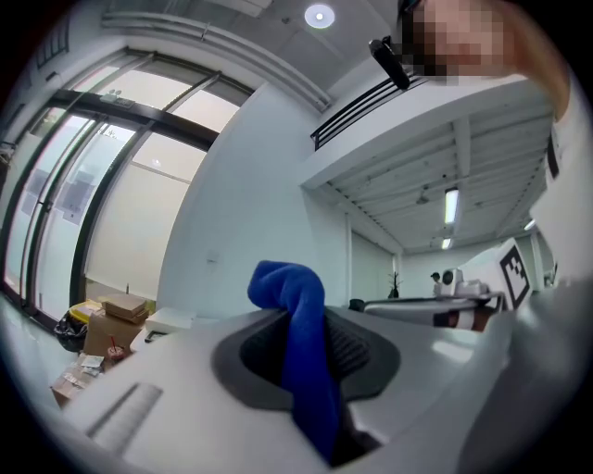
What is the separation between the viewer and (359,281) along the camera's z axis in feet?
8.741

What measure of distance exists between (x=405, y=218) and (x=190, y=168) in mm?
3906

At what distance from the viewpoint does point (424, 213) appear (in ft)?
7.638

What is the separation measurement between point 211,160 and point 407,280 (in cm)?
625.0

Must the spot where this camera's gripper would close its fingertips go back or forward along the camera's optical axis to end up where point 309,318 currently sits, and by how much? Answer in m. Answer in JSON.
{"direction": "back", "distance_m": 0.023}

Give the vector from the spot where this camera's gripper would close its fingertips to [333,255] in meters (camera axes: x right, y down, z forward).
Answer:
(0.502, 0.234, 1.906)

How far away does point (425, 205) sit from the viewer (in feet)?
6.823

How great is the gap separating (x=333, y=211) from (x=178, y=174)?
218.8 cm

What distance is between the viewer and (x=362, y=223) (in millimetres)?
2765

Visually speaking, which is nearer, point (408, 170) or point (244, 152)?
point (244, 152)

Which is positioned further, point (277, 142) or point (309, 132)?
point (309, 132)

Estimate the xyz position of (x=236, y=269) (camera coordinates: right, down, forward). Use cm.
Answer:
(-53.8, 28.9, 113.4)

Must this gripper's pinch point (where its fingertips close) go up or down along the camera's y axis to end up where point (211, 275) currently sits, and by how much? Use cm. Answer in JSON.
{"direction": "down", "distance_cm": 25.9}

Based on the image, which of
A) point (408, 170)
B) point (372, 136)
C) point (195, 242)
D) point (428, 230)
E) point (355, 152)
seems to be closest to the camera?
point (195, 242)

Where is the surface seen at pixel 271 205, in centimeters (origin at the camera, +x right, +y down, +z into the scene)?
(-30.2, -33.7, 148.6)

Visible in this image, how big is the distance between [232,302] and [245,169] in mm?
1304

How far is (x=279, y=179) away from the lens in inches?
64.00

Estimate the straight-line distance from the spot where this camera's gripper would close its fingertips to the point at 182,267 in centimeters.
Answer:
117.4

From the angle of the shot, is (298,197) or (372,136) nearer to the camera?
(372,136)

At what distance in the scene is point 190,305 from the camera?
83.5 cm

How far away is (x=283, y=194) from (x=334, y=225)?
0.974m

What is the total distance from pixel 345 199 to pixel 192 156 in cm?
236.9

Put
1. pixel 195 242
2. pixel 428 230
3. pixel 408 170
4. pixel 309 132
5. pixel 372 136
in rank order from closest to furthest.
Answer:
1. pixel 195 242
2. pixel 372 136
3. pixel 408 170
4. pixel 309 132
5. pixel 428 230

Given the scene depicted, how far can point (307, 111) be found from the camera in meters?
2.505

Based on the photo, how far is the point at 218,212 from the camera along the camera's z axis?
43.90 inches

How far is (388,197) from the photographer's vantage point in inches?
85.25

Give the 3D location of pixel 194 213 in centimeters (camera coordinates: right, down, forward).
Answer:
(-85.9, -19.2, 98.0)
